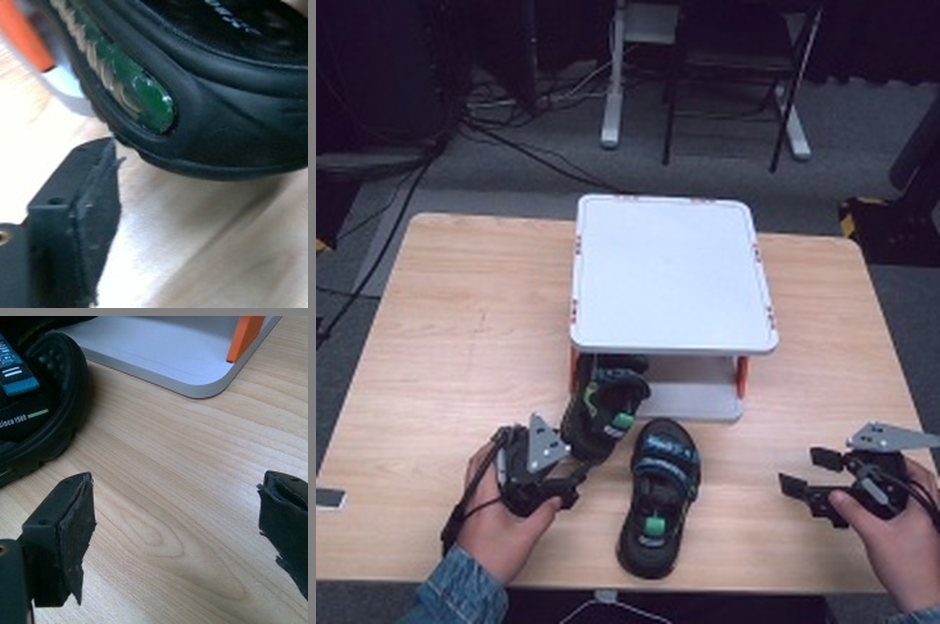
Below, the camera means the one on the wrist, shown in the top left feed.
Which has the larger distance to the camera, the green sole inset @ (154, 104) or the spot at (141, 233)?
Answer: The spot at (141, 233)
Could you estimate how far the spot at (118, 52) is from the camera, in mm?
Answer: ~96 mm
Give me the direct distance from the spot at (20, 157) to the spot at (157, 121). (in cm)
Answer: ~9.0 cm
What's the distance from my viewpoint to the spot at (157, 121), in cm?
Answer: ~9.1 cm
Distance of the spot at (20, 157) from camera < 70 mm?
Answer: Nope
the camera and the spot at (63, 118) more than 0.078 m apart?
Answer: Yep
